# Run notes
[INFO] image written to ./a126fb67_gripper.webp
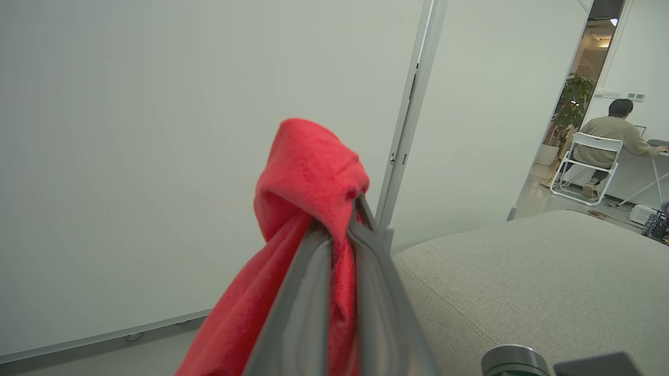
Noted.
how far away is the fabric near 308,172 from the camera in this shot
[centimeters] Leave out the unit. 7.9
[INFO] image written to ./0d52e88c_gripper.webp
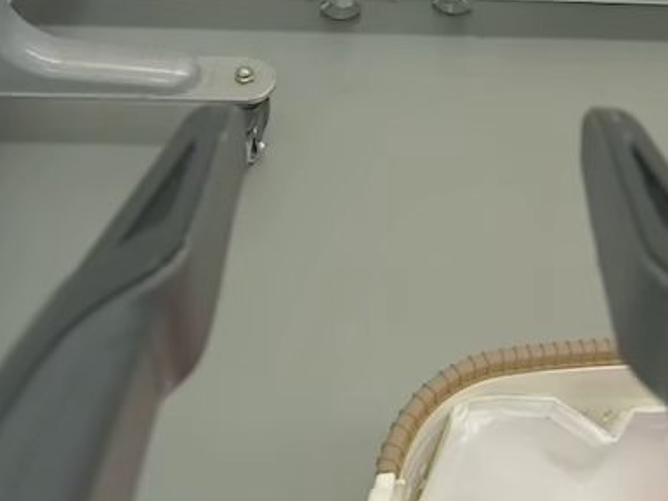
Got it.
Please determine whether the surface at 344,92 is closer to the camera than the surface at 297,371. no
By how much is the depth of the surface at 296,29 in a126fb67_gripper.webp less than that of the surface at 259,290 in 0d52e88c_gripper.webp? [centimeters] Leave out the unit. 10.6
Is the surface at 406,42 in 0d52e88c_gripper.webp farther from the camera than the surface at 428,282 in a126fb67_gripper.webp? yes
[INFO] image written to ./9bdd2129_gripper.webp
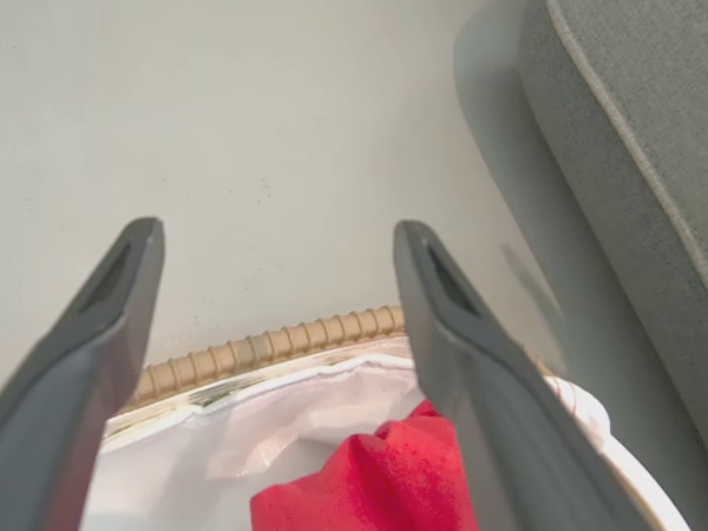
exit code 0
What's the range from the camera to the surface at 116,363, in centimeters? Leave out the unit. 8.1
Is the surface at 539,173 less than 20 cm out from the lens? no
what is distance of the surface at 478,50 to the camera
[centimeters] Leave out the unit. 48.7
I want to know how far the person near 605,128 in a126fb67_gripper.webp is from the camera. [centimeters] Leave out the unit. 237.0
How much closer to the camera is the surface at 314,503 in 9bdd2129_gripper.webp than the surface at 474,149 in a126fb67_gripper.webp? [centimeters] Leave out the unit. 77.9
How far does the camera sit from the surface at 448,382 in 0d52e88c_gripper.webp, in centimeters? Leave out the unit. 39.6
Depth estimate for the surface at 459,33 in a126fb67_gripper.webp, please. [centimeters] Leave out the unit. 72.8
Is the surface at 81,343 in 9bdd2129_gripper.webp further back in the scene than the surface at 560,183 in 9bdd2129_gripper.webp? no
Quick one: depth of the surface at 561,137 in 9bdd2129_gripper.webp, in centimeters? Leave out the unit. 39.9
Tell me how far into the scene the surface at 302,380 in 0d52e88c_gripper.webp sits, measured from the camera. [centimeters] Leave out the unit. 56.4
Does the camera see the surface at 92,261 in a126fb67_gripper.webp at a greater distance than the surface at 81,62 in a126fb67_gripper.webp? yes
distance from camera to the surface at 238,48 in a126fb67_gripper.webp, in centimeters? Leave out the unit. 45.7
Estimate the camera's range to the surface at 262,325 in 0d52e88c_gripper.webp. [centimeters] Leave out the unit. 58.5
